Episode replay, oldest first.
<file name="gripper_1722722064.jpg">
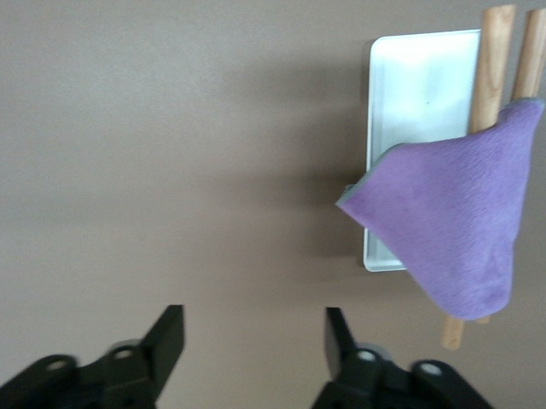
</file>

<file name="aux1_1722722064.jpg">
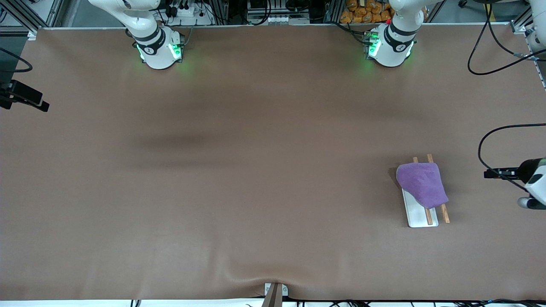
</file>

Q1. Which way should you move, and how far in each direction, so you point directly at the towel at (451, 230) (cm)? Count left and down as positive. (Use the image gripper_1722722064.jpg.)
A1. -13, -4

